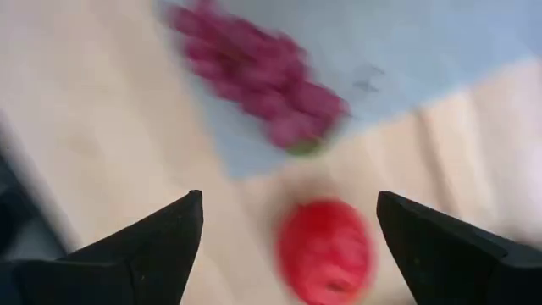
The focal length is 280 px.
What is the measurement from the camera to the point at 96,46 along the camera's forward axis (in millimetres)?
215

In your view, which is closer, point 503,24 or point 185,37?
point 185,37

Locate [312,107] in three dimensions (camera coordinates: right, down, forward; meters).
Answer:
(0.031, -0.034, 0.198)

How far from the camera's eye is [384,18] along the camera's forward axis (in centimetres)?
23.2

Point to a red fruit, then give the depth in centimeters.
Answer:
[326,252], 21.1 centimeters

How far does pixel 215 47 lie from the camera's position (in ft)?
0.623

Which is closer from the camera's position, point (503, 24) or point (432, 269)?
point (432, 269)

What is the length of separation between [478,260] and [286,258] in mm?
181

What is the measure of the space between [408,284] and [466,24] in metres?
0.253

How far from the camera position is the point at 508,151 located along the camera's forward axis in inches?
10.55

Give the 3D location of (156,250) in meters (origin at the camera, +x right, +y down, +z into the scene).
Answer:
(-0.029, 0.024, 0.069)

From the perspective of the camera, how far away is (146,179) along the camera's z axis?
238mm

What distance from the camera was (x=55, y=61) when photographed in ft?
0.701

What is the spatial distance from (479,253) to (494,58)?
26.7 cm

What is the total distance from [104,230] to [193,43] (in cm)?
18.0

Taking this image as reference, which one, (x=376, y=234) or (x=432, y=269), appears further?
(x=376, y=234)

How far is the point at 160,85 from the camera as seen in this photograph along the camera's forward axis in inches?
8.86

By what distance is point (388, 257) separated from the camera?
27.8 centimetres
